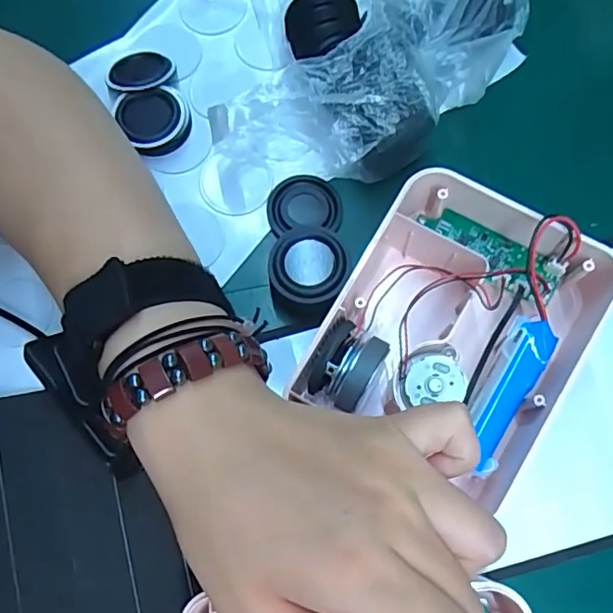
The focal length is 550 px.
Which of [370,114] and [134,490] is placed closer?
[134,490]

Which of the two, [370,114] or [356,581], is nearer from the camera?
[356,581]

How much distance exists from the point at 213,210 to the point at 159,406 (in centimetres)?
14.5

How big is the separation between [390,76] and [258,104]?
0.063m

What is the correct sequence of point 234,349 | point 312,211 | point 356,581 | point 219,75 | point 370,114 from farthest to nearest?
point 219,75 → point 312,211 → point 370,114 → point 234,349 → point 356,581

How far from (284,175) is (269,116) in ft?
0.142

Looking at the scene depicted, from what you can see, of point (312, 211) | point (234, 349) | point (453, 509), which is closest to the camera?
point (453, 509)

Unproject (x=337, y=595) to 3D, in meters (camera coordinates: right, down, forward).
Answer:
(0.009, 0.080, 0.143)

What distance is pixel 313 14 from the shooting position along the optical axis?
0.306m

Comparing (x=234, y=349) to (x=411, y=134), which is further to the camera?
(x=411, y=134)

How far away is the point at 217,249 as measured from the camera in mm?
287

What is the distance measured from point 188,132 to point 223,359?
0.555ft

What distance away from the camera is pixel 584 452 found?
31.0 centimetres

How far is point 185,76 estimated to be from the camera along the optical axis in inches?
12.80

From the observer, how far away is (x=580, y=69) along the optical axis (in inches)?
12.67

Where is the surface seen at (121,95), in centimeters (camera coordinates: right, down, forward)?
(-9.9, -11.1, 31.0)

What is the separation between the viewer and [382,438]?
0.179 meters

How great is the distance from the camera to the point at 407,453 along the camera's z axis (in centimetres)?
17.6

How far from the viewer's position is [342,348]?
0.747 feet

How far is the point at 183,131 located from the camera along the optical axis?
0.306 metres

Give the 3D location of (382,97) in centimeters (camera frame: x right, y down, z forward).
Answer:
(3.5, -9.5, 26.8)

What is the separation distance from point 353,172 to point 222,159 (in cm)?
7.1

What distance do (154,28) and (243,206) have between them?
0.124 meters
